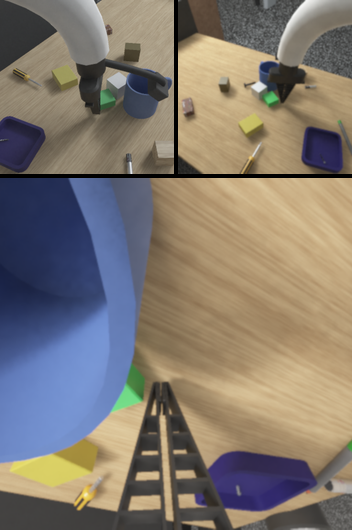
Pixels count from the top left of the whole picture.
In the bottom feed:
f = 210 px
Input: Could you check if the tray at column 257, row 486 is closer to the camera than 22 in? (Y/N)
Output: Y
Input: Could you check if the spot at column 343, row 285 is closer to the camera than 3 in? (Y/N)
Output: N
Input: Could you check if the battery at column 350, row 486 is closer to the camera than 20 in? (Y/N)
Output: Y
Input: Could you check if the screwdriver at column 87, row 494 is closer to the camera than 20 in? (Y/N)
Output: Y
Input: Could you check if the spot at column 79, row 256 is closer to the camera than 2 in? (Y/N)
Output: N
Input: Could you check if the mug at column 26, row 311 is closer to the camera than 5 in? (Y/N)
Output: Y
